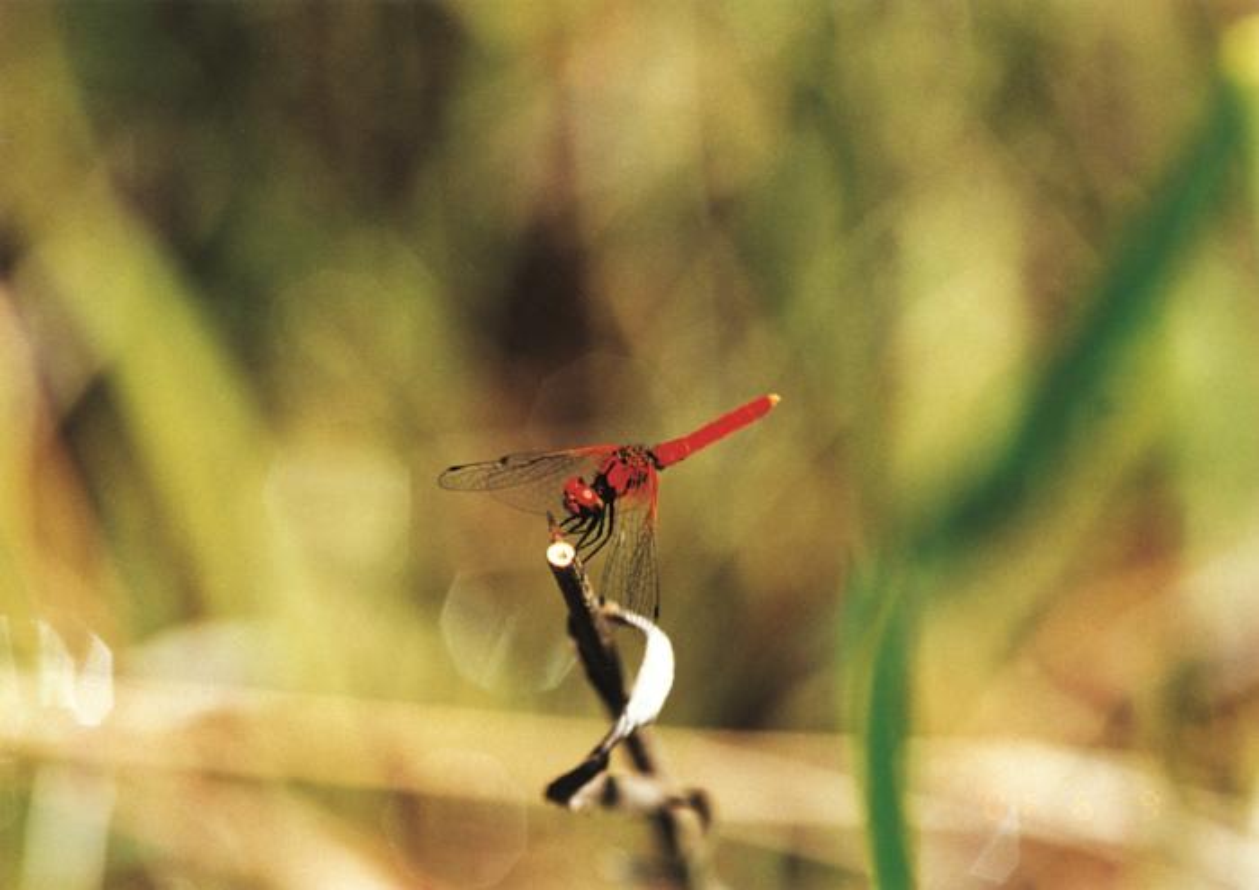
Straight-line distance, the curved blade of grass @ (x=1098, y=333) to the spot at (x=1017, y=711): 8 cm.
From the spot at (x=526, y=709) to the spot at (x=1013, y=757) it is 7 cm.
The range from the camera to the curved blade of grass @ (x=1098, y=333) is 25 cm.
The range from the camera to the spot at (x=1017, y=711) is 30 cm.
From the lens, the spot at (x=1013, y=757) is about 28 cm away.
